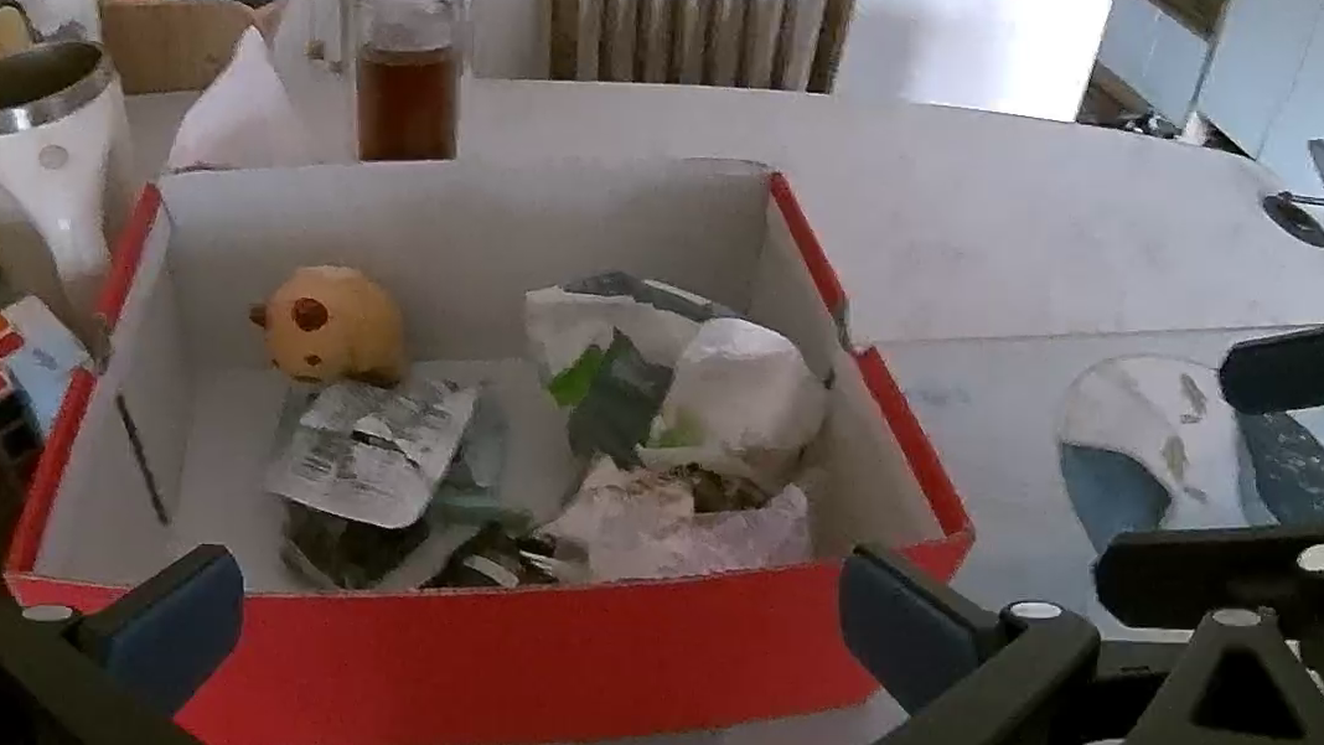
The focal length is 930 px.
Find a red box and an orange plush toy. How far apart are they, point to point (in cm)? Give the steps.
Red box: at (155, 454), depth: about 34.6 cm
Orange plush toy: at (327, 325), depth: about 35.4 cm
Gap in the image plane: about 8.8 cm
Depth gap = 35.4 - 34.6 = 0.8 cm
Straight-line distance = sqrt(gap in the image plane^2 + depth gap^2) = sqrt(8.8^2 + 0.8^2) = 8.8 cm
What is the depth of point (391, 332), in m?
0.389
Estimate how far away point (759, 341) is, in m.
0.312
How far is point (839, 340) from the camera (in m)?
0.333
